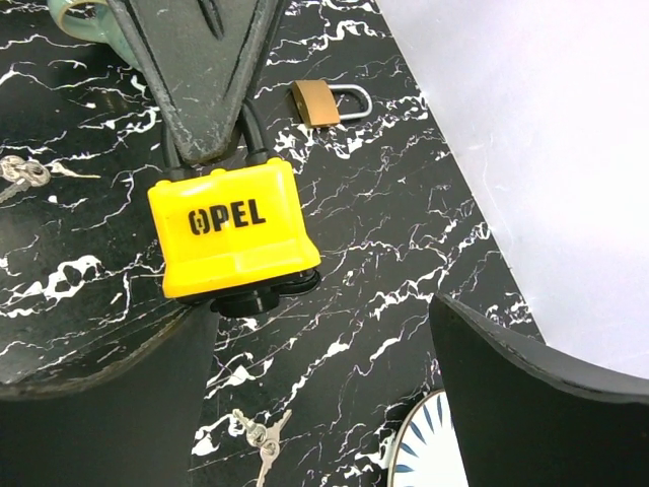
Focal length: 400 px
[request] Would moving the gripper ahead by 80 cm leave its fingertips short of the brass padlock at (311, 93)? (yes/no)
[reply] no
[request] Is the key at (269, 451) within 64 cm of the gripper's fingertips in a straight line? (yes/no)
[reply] yes
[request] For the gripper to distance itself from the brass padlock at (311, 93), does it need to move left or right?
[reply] right
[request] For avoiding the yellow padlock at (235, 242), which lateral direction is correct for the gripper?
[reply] right
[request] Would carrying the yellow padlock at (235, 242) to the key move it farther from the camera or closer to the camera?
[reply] farther
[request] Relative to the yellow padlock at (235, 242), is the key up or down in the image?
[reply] down
